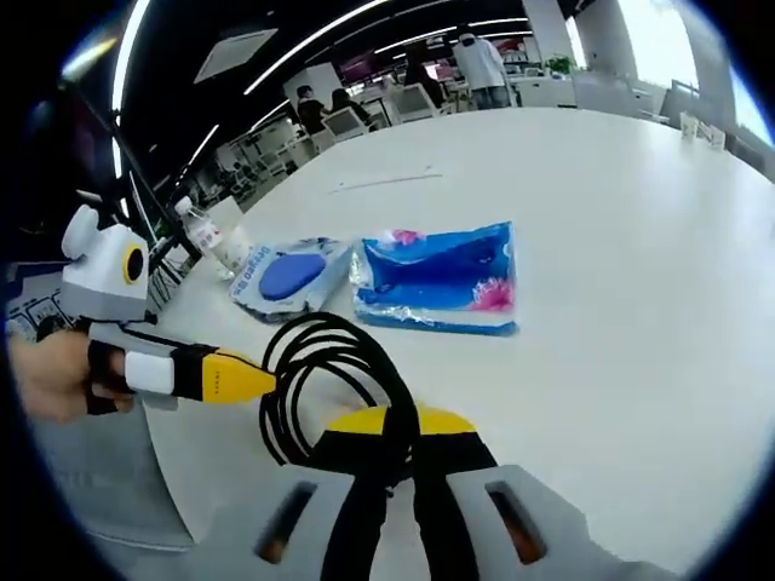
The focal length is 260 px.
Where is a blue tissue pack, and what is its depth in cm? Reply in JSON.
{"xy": [443, 277], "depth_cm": 19.9}
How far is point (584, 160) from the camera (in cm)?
27.9
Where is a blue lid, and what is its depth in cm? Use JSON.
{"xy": [291, 277], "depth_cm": 28.3}
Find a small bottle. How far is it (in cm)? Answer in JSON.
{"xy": [207, 236], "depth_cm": 34.4}
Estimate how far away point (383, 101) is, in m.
2.817
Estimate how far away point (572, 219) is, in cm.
20.7
